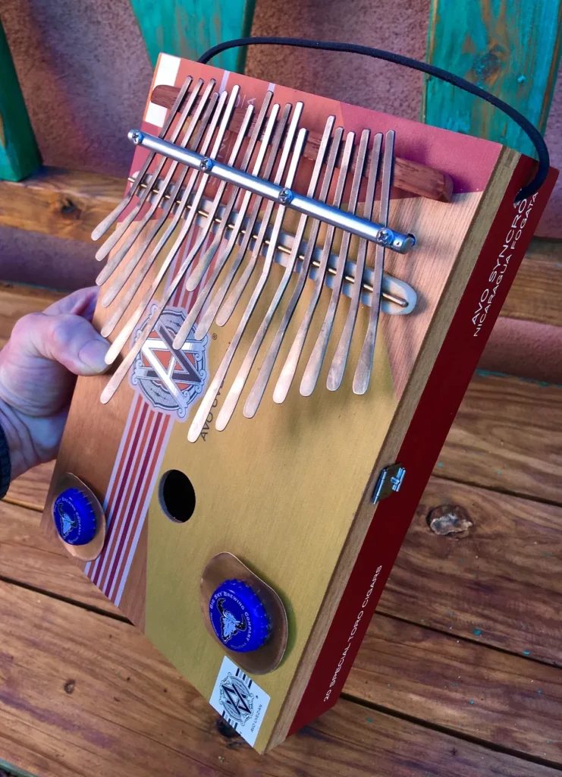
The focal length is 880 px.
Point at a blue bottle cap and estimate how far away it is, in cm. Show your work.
Position in the image: (238, 617)
Endpoints: (224, 582), (253, 649)
Span in the image = √((253 - 224)² + (649 - 582)²) = 73 px
Real span ≈ 3.3 cm
Distance = focal length × real span / span in the image = 880 × 3.3 / 73 = 39.8 cm
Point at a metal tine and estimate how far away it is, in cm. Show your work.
Position in the image: (250, 306)
Endpoints: (194, 441), (306, 131)
Span in the image = √((306 - 194)² + (441 - 131)²) = 330 px
Real span ≈ 14.5 cm
Distance = focal length × real span / span in the image = 880 × 14.5 / 330 = 38.7 cm
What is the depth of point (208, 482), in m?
0.418
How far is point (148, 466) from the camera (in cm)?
44.6
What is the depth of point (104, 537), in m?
0.464
